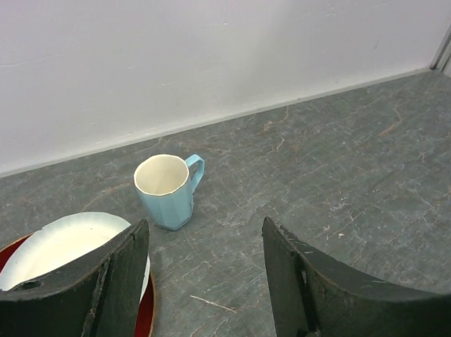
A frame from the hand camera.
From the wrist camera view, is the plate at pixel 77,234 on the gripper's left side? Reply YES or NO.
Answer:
YES
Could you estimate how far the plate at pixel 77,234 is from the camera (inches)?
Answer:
18
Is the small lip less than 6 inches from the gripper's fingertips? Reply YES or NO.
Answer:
NO
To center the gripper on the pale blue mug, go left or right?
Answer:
left
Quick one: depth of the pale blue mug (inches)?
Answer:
17
